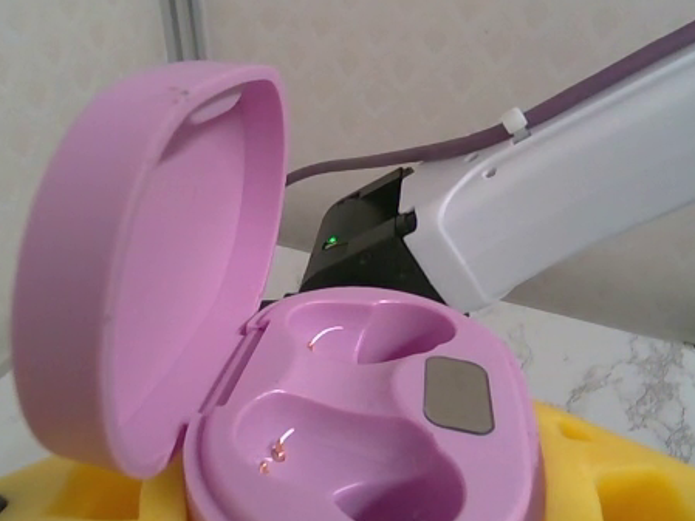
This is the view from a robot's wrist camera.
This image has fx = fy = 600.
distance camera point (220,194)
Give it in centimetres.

8.7 cm

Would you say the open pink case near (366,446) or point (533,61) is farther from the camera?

point (533,61)

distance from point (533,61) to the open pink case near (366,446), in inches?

24.3 in

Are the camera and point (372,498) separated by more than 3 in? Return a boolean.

false

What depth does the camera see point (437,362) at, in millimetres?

80 mm

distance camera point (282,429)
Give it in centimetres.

7.1 cm

